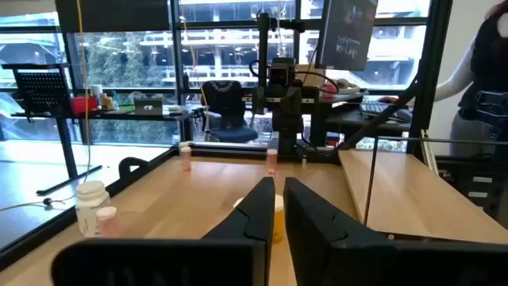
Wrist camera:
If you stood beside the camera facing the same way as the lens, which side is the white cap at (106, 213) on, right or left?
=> Left.
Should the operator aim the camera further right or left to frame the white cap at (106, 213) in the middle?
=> Left.
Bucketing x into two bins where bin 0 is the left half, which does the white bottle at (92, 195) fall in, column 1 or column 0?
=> Column 0.
